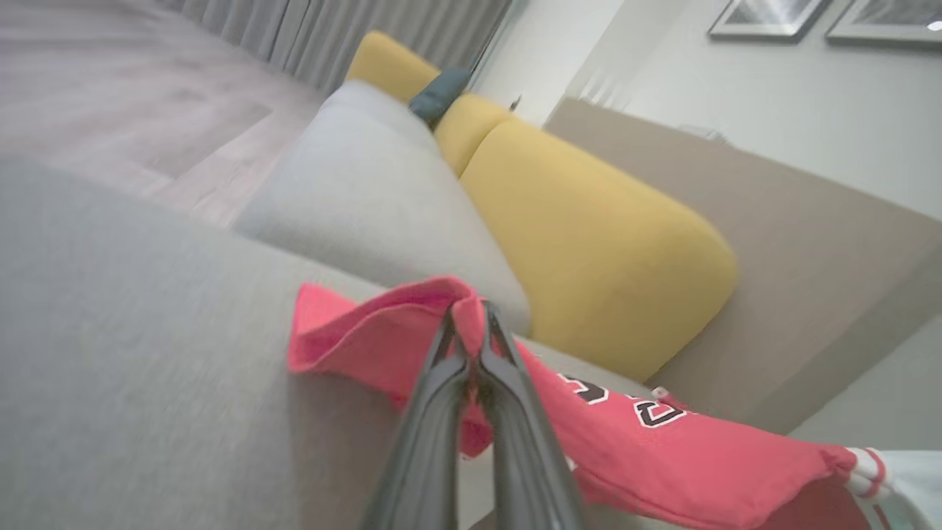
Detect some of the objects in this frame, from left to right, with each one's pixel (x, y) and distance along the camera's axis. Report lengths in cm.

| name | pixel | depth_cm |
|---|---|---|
| gray curtain | [316, 42] | 306.0 |
| yellow cushion | [379, 60] | 243.4 |
| dark teal pillow | [433, 101] | 225.7 |
| yellow cushion | [460, 132] | 185.6 |
| yellow cushion | [617, 274] | 69.6 |

